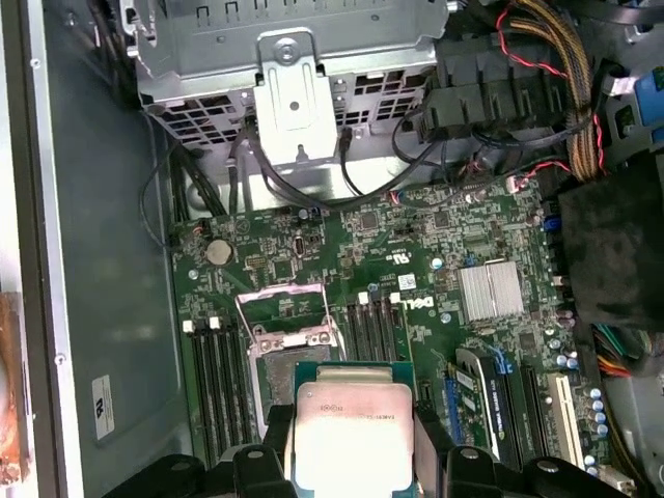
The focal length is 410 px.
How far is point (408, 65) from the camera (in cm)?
26.3
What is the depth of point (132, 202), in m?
0.281
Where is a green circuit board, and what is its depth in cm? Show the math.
Position in the image: (386, 259)
Edge pixels: (182, 337), (558, 321)
Apparent size = √((558 − 182)² + (337 − 321)²) = 376 px
Actual size ≈ 29.5 cm
Depth = focal length × actual size ÷ apparent size = 410 × 29.5 ÷ 376 = 32.2 cm
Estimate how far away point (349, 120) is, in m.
0.339
